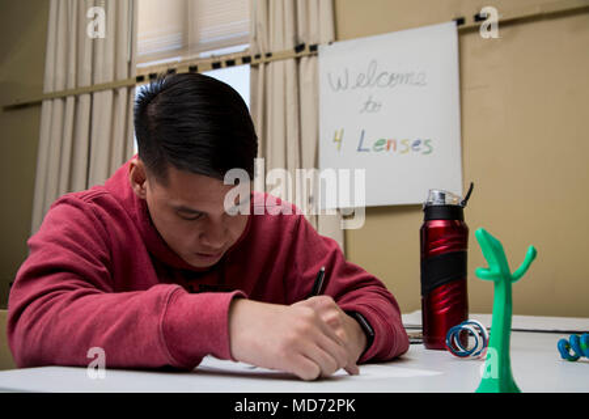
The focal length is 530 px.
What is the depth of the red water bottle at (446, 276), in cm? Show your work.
Endpoints: (446, 191), (440, 350)
Real size: about 22.5 cm
Size in pixels = sqrt((446 - 440)^2 + (350 - 191)^2) = 159 px
Depth = focal length * real size / size in pixels = 530 * 22.5 / 159 = 75.0 cm
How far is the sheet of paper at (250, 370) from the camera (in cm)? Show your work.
Endpoints: (199, 365), (440, 371)
Real size: about 26.5 cm
Size in pixels = sqrt((440 - 199)^2 + (371 - 365)^2) = 241 px
Depth = focal length * real size / size in pixels = 530 * 26.5 / 241 = 58.3 cm
